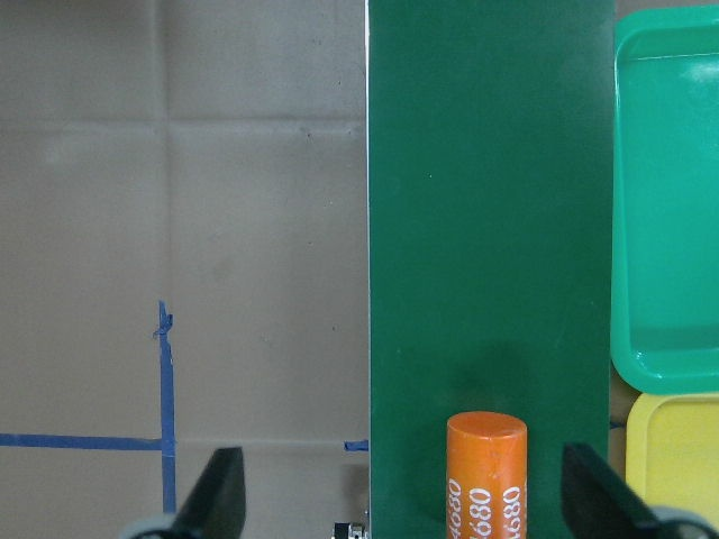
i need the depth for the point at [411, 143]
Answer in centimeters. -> 31.3 centimeters.
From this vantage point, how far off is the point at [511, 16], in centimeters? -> Approximately 30.7 centimeters.
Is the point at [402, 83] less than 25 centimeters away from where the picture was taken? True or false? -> false
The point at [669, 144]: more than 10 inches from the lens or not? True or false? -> true
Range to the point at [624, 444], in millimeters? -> The depth is 386 millimeters.
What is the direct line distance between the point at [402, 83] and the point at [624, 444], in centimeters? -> I get 30.5 centimeters.
